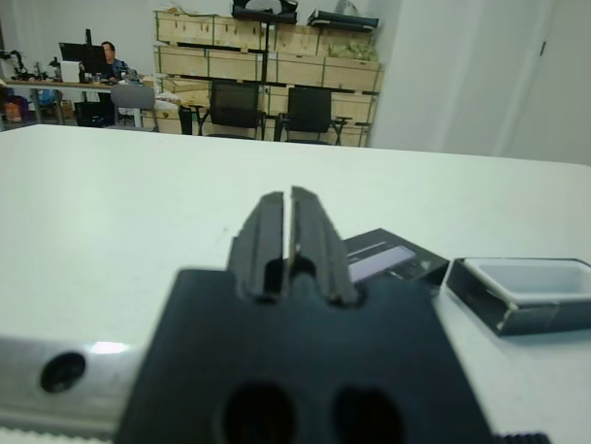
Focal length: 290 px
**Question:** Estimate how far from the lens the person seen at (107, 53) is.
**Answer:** Approx. 2775 millimeters

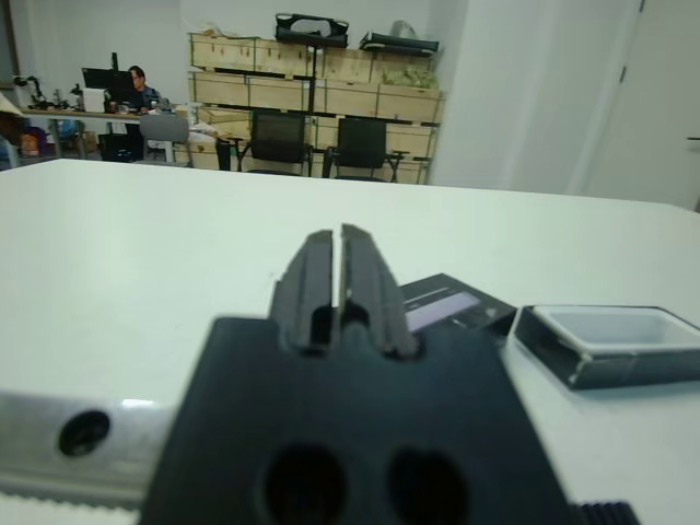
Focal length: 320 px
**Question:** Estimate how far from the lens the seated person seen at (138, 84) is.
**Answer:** Approx. 2884 millimeters

